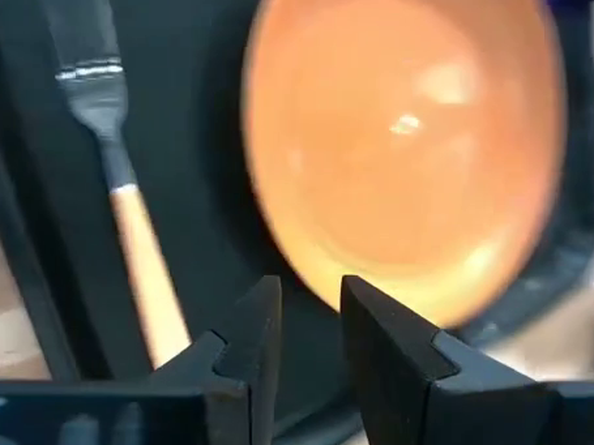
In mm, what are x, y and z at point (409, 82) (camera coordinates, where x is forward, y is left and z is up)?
(277, -72, 91)

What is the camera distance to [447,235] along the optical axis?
305 millimetres

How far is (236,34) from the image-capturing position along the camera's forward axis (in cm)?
21.9

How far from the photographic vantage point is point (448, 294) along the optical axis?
0.288 metres

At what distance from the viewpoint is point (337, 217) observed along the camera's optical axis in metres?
0.259

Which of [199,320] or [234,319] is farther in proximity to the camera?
[199,320]

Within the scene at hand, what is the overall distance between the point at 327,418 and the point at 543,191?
218 mm

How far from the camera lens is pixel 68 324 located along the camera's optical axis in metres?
0.180

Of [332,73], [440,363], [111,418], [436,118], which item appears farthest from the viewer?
[436,118]

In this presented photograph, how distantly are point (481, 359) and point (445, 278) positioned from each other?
0.240 m

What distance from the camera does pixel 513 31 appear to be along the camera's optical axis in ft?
0.966

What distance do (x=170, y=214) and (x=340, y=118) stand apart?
0.115 meters

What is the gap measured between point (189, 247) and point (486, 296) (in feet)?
0.671

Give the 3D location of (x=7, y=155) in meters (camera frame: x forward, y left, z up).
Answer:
(0.161, 0.115, 0.026)

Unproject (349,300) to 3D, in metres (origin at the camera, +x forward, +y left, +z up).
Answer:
(0.095, -0.012, -0.017)

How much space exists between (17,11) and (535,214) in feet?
1.077

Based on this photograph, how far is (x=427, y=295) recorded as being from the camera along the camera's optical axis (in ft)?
0.925

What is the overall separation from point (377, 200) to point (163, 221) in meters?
0.136

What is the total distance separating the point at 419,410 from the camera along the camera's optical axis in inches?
2.48

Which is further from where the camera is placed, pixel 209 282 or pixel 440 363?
pixel 209 282

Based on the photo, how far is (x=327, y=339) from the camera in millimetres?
269

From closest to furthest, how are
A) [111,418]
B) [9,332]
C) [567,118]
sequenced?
[111,418]
[9,332]
[567,118]

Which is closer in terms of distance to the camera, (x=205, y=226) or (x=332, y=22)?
(x=205, y=226)
